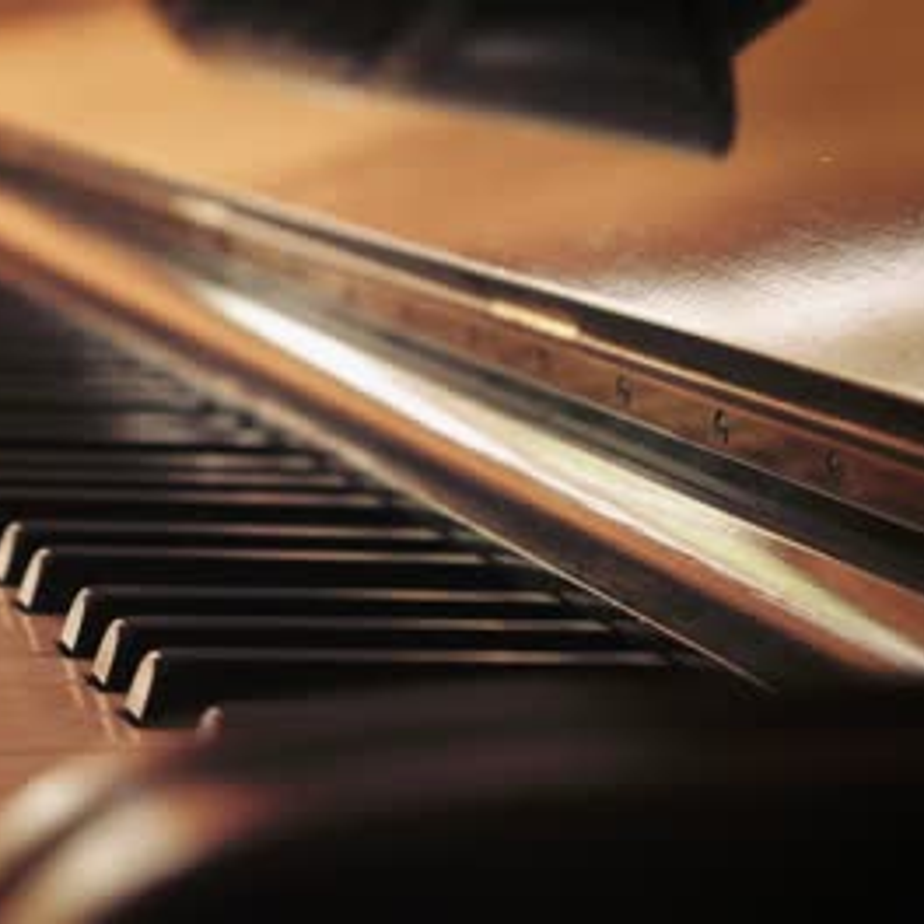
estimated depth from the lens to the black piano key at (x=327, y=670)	53.7 centimetres
